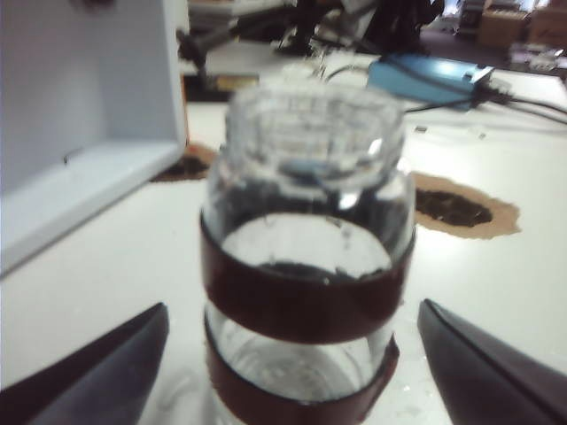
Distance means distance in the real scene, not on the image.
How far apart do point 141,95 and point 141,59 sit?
2.6 cm

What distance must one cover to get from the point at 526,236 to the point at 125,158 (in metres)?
0.306

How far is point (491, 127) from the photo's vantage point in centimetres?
44.5

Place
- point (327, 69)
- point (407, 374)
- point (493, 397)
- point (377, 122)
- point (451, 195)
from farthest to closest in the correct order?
point (327, 69) > point (377, 122) > point (451, 195) > point (407, 374) > point (493, 397)

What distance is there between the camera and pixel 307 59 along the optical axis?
0.680 meters

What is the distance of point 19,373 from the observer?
0.198 meters

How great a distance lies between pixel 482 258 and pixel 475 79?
0.322 metres

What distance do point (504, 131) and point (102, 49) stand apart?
398mm

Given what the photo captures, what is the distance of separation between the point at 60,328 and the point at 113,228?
86mm

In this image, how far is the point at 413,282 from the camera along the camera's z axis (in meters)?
0.247

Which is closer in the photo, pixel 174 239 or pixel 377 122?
pixel 174 239

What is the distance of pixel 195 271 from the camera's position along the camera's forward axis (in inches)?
10.05

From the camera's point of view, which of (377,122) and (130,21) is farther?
(377,122)

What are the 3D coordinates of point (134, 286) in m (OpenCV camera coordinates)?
(-0.095, 0.044, 0.244)

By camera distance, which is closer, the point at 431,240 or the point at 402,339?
the point at 402,339

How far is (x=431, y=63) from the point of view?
557 millimetres

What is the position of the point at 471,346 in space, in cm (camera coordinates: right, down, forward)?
(4.1, 3.0, 9.1)

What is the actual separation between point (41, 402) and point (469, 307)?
8.75 inches

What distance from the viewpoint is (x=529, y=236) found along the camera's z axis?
28.0cm

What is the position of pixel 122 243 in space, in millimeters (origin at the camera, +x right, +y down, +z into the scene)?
(-115, 20, 276)

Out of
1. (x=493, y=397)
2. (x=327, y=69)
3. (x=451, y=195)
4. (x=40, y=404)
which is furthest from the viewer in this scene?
(x=327, y=69)

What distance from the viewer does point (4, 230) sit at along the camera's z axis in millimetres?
257

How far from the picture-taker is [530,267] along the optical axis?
25.6 centimetres
